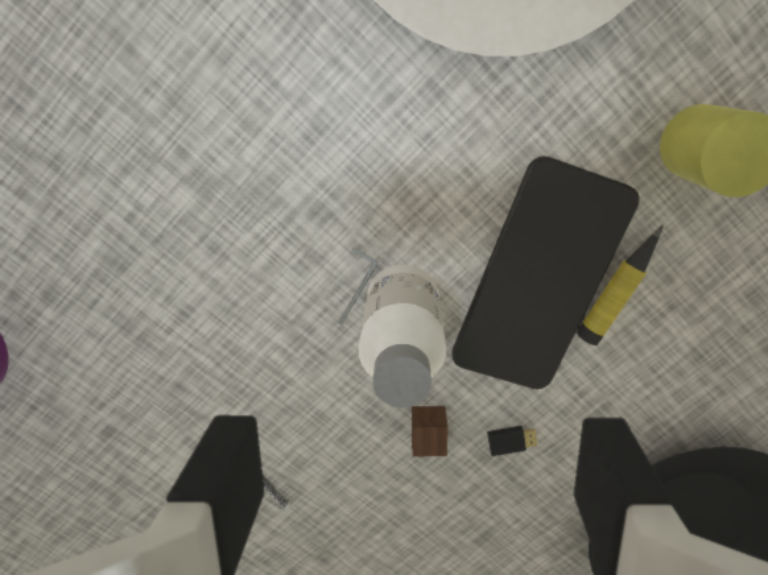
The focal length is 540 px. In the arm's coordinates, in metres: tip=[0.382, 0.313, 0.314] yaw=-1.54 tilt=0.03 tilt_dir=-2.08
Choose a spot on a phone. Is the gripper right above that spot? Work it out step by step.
Phone: pixel (544, 272)
Going straight down, the gripper lands at: (410, 187)
Gap right in the image: about 0.089 m
Gap up in the image: about -0.056 m
Image right, in the arm's axes = (cos(yaw), sin(yaw)) = (cos(-1.54), sin(-1.54)) = (0.031, -1.000)
Image up, in the arm's axes = (-sin(yaw), cos(yaw)) = (1.000, 0.031)
Move = gap right * image right + gap up * image up = 0.089 * (0.031, -1.000) + (-0.056) * (1.000, 0.031) = (-0.053, -0.091) m
New position = tip + move = (0.382, 0.313) + (-0.053, -0.091) = (0.329, 0.222) m
Length of the move = sqrt((-0.053)^2 + (-0.091)^2) = 0.105 m
Lined up (within 0.02 m)? 0.105 >= 0.02, so no
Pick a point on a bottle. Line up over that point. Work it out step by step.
Bottle: pixel (403, 335)
Going straight down, the gripper lands at: (410, 187)
Gap right in the image: about -0.004 m
Gap up in the image: about -0.061 m
Image right, in the arm's axes = (cos(yaw), sin(yaw)) = (cos(-1.54), sin(-1.54)) = (0.031, -1.000)
Image up, in the arm's axes = (-sin(yaw), cos(yaw)) = (1.000, 0.031)
Move = gap right * image right + gap up * image up = -0.004 * (0.031, -1.000) + (-0.061) * (1.000, 0.031) = (-0.061, 0.002) m
New position = tip + move = (0.382, 0.313) + (-0.061, 0.002) = (0.321, 0.315) m
Length of the move = sqrt((-0.061)^2 + 0.002^2) = 0.061 m
Lined up already (within 0.02 m)? 0.061 >= 0.02, so no
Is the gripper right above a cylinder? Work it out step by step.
Cylinder: pixel (723, 148)
Going straight down, the gripper lands at: (410, 187)
Gap right in the image: about 0.168 m
Gap up in the image: about 0.033 m
Image right, in the arm's axes = (cos(yaw), sin(yaw)) = (cos(-1.54), sin(-1.54)) = (0.031, -1.000)
Image up, in the arm's axes = (-sin(yaw), cos(yaw)) = (1.000, 0.031)
Move = gap right * image right + gap up * image up = 0.168 * (0.031, -1.000) + 0.033 * (1.000, 0.031) = (0.038, -0.167) m
New position = tip + move = (0.382, 0.313) + (0.038, -0.167) = (0.420, 0.146) m
Length of the move = sqrt(0.038^2 + (-0.167)^2) = 0.171 m
Lined up (within 0.02 m)? 0.171 >= 0.02, so no
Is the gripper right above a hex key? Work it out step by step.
Hex key: pixel (363, 282)
Going straight down, the gripper lands at: (410, 187)
Gap right in the image: about -0.031 m
Gap up in the image: about -0.065 m
Image right, in the arm's axes = (cos(yaw), sin(yaw)) = (cos(-1.54), sin(-1.54)) = (0.031, -1.000)
Image up, in the arm's axes = (-sin(yaw), cos(yaw)) = (1.000, 0.031)
Move = gap right * image right + gap up * image up = -0.031 * (0.031, -1.000) + (-0.065) * (1.000, 0.031) = (-0.066, 0.029) m
New position = tip + move = (0.382, 0.313) + (-0.066, 0.029) = (0.316, 0.342) m
Length of the move = sqrt((-0.066)^2 + 0.029^2) = 0.072 m
Lined up (within 0.02 m)? 0.072 >= 0.02, so no
